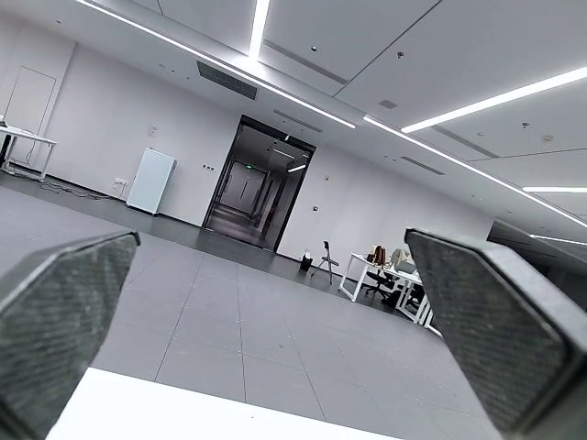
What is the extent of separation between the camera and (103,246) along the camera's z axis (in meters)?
0.085

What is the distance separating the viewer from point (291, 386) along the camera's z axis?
1663 millimetres

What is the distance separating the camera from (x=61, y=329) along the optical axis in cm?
7.6

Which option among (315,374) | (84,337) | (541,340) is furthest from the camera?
(315,374)

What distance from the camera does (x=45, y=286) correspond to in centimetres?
7.0

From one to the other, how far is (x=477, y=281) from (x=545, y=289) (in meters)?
0.014

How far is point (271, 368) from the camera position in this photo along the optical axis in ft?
5.825

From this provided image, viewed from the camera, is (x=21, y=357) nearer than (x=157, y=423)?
Yes

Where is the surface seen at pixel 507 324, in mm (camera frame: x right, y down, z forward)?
(54, 23, 69)

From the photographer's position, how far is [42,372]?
7.1 cm

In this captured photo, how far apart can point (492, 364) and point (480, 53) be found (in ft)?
10.033

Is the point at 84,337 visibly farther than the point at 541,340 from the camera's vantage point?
Yes

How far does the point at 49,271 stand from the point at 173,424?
34.6cm

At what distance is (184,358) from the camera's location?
5.076 feet

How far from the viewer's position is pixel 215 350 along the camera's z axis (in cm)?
172.8

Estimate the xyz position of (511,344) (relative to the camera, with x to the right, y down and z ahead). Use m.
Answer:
(0.054, 0.028, 0.068)

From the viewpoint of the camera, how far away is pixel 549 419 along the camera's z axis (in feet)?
0.203

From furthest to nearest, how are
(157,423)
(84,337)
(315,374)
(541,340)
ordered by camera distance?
(315,374), (157,423), (84,337), (541,340)

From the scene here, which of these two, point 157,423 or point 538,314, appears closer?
point 538,314

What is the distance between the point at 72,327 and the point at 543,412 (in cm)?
12.2

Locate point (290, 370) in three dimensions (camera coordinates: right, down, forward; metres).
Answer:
(0.000, 0.917, 1.816)

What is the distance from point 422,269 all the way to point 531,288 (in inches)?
1.21
